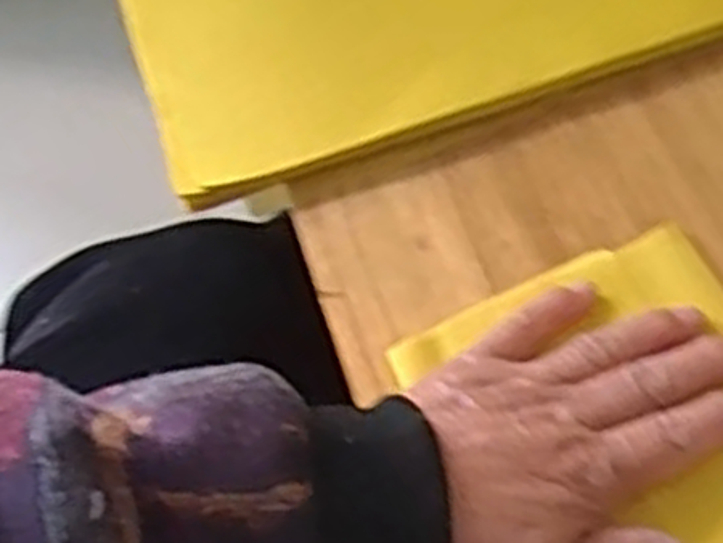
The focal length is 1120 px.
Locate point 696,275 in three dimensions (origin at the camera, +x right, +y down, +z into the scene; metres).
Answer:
(0.130, 0.002, 0.426)

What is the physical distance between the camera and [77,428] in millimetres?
325

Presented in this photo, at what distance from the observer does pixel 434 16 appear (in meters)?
0.494

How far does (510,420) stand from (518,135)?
0.148 m

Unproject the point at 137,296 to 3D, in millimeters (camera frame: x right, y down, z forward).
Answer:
(-89, 9, 465)

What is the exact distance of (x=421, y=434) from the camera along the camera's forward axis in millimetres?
363

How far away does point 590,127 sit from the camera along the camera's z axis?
0.471 m

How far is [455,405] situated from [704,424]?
86 mm

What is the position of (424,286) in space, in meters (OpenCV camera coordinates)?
(0.026, 0.006, 0.447)

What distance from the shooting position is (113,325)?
459mm

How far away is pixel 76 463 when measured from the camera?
32.3 cm

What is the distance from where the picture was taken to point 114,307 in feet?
1.521

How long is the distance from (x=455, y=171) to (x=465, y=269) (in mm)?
45

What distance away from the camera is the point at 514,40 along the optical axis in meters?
0.483

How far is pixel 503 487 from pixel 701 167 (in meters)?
0.178

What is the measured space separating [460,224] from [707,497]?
14.6 centimetres

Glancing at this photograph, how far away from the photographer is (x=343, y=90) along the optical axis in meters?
0.483
